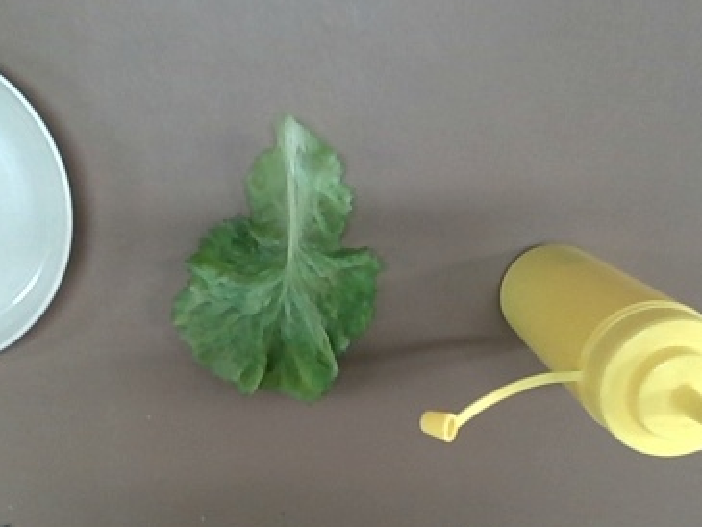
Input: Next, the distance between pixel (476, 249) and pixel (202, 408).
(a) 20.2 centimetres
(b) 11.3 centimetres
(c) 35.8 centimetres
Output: a
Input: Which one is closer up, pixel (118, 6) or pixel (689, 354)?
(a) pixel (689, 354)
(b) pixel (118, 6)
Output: a
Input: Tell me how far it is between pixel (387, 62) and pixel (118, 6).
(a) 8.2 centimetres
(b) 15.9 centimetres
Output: b
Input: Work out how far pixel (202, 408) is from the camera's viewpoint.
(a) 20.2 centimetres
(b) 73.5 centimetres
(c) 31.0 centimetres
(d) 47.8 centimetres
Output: d
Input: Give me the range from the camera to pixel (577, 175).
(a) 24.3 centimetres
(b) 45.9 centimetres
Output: b
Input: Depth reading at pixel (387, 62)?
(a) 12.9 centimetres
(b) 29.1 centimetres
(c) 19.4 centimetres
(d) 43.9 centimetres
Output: d
